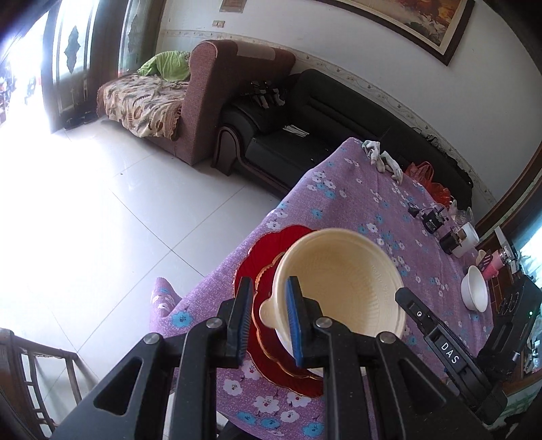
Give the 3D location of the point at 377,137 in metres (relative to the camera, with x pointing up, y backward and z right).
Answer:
(0.690, -1.325, 0.816)

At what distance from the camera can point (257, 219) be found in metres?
1.343

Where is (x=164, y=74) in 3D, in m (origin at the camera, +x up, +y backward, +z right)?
(1.627, -1.545, -1.122)

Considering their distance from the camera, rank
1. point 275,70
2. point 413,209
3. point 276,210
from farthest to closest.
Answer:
point 275,70 > point 413,209 > point 276,210

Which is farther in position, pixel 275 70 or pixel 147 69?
pixel 147 69

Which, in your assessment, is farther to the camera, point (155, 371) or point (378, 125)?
point (378, 125)

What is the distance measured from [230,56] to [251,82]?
27.3cm

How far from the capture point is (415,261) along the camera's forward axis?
0.400 meters

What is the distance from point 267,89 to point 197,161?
73.1 centimetres

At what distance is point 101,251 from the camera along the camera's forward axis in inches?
34.15

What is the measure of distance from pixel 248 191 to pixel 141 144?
1047 millimetres

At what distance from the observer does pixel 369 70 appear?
1.211m

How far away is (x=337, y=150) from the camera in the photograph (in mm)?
597

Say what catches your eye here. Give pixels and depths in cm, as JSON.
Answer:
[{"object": "cream bowl", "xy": [342, 288], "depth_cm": 18.9}, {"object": "red plates", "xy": [267, 250], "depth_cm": 23.4}]

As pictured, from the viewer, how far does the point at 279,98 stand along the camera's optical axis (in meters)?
1.306

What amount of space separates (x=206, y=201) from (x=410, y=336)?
1280mm

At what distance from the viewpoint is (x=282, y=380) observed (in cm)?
15.5

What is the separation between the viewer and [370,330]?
167 millimetres
